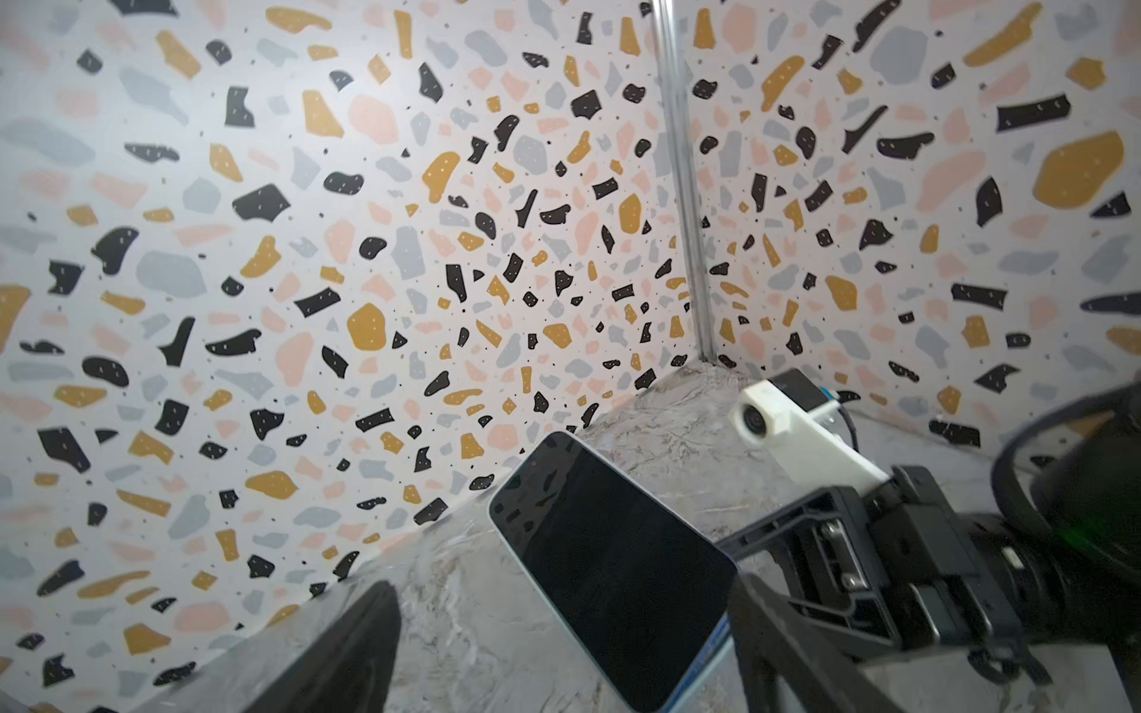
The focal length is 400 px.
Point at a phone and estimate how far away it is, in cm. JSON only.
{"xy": [632, 575], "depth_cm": 19.5}
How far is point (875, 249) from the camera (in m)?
0.588
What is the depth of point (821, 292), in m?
0.678
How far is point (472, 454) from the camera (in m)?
0.733
